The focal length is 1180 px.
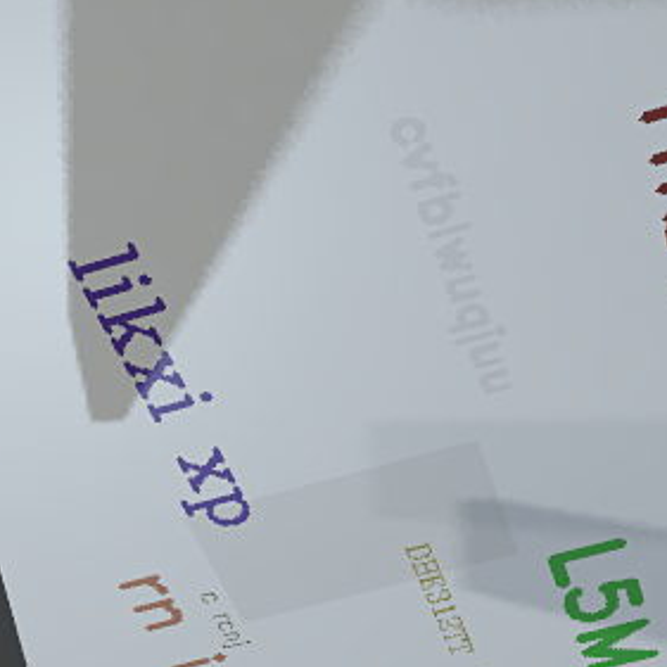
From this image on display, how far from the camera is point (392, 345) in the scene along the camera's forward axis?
10.9 cm

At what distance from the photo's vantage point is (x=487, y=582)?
0.127 m

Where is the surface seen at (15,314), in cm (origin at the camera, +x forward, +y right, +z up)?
(10.8, -2.8, 0.2)

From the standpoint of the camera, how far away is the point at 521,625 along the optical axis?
131mm

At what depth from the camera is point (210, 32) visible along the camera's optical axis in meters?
0.092

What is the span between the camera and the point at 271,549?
4.89 inches

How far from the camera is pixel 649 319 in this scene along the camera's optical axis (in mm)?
107

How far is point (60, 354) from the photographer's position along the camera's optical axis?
0.110 metres

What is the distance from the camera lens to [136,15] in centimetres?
9.1

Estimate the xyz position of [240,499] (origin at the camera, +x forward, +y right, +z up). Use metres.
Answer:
(0.120, -0.009, -0.016)

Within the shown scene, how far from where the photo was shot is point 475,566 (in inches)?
4.94
